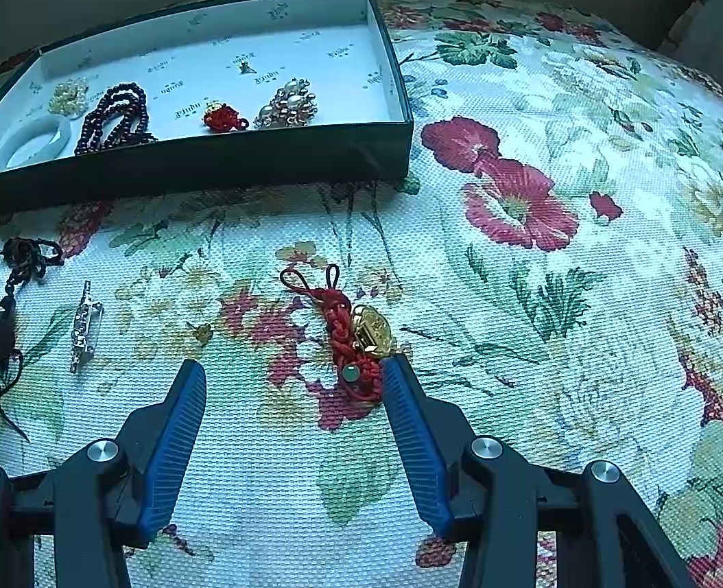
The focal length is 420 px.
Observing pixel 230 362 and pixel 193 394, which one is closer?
pixel 193 394

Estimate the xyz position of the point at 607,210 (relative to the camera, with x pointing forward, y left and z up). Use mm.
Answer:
(197, -135, 41)

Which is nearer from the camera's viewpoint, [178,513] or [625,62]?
[178,513]

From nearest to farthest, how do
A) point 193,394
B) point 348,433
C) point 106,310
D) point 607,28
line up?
point 193,394 → point 348,433 → point 106,310 → point 607,28

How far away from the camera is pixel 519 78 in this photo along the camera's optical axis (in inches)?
10.35

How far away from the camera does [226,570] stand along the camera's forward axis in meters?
0.115

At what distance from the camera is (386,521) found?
127 mm

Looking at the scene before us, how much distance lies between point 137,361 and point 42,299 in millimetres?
72

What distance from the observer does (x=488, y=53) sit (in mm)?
282

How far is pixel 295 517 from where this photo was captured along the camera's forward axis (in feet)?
0.416

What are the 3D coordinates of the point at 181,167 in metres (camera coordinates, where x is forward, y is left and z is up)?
(0.186, 0.087, 0.062)

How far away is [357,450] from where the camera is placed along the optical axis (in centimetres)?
14.0

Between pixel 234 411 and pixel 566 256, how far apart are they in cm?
15.9

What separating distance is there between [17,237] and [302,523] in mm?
225

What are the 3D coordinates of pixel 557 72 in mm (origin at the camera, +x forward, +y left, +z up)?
(273, -162, 167)

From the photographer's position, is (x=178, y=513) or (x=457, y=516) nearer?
(x=457, y=516)

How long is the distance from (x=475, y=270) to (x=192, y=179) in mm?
143

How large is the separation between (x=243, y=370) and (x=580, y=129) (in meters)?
0.245

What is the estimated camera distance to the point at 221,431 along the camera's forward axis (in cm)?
14.2

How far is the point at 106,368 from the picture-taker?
0.496ft

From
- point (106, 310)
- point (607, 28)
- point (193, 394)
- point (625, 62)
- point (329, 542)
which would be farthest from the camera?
point (607, 28)

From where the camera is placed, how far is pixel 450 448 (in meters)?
0.082

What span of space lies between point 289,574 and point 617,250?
7.89 inches
